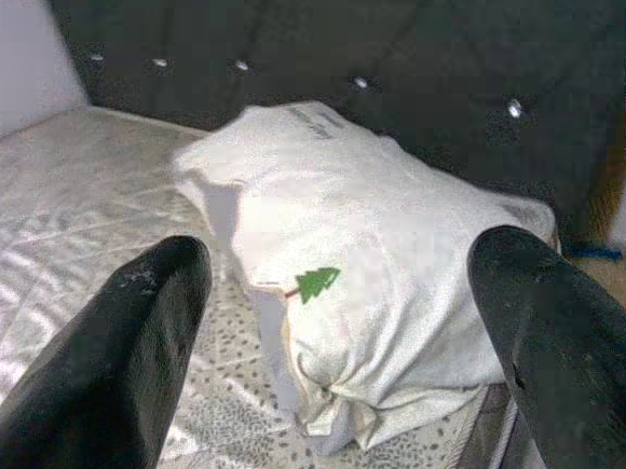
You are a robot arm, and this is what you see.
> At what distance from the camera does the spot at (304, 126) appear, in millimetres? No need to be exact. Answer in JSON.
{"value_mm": 648}
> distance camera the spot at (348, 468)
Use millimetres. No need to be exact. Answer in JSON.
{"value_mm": 419}
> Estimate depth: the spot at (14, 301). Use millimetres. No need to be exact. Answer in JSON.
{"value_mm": 651}
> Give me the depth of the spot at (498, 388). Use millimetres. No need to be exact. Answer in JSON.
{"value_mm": 478}
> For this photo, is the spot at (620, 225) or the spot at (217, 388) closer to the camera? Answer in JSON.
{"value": "spot at (217, 388)"}
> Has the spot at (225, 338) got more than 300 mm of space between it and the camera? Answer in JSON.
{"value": true}
